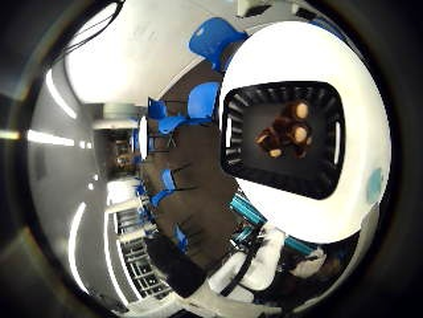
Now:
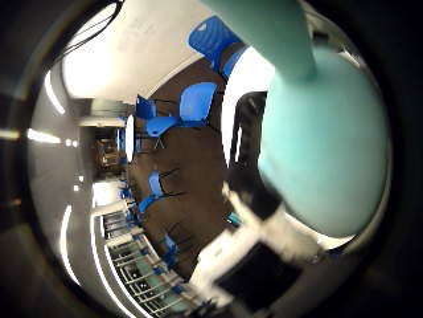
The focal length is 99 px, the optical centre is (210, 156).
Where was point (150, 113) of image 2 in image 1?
[161, 113]
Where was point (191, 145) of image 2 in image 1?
[200, 141]
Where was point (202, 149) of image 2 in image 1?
[211, 144]
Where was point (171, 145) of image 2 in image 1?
[181, 142]
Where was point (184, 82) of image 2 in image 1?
[192, 82]
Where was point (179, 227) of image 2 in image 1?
[189, 220]
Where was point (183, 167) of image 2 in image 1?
[193, 163]
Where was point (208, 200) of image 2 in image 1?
[217, 194]
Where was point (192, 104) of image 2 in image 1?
[198, 102]
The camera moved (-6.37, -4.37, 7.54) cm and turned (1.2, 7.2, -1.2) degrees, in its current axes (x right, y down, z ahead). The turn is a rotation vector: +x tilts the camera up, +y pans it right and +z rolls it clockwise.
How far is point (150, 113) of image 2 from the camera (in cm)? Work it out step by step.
Match in image 1: (161, 113)
Lens distortion: too large to triangulate
Estimated depth ~ 133.4 cm
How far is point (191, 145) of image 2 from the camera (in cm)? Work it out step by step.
Match in image 1: (200, 141)
Lens distortion: small
Without the rotation = (200, 141) rotated by (-1.2, -7.2, 1.2) degrees = (188, 142)
Parallax in x = 188 - 191 = -3 px, too small to triangulate
Estimated depth ~ 170.1 cm
